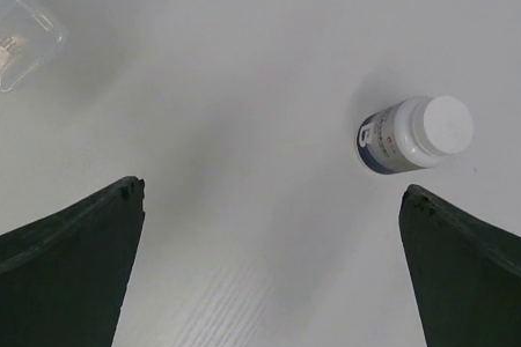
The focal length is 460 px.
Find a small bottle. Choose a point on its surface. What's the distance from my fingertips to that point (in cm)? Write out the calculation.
Where the fingertips would meet: at (268, 193), depth ≈ 14.9 cm
Small bottle: at (420, 132), depth ≈ 28.6 cm
Forward = object depth - fingertip depth = 28.6 - 14.9 = 13.7 cm
Right of the fingertips ≈ 9.4 cm
Down from the fingertips ≈ -2.2 cm
Straight-line distance = √(forward² + right² + down²) = √(13.7² + 9.4² + (-2.2)²) = 16.8 cm
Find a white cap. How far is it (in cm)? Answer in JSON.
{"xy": [446, 124], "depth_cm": 28.8}
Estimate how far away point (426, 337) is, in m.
0.122
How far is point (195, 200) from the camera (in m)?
0.319
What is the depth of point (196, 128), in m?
0.328
